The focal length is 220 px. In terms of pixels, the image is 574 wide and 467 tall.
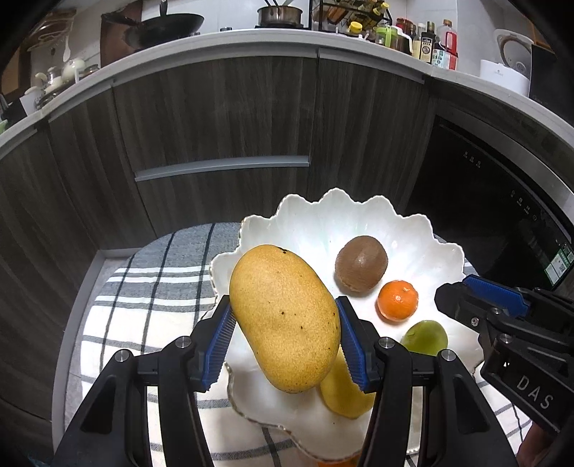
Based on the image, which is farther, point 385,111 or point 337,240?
point 385,111

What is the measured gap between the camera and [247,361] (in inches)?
6.32

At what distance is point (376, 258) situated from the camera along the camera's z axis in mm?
218

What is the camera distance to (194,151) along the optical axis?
586 millimetres

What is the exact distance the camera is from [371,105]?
526mm

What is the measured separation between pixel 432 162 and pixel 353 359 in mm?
749

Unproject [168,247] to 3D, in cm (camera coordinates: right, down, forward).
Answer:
(-17.2, 0.4, 29.5)

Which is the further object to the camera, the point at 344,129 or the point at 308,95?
the point at 344,129

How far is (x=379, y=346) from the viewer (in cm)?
7.2

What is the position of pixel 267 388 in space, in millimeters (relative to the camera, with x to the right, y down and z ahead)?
(-14, 116, 150)

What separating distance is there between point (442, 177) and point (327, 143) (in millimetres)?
387

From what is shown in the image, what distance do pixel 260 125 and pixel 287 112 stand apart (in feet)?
0.280

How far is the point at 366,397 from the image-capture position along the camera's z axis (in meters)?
0.130

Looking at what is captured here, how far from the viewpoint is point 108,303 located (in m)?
0.218

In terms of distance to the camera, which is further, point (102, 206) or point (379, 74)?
point (102, 206)

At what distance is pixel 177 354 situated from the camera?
0.211 feet

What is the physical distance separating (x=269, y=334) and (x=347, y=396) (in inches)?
4.04
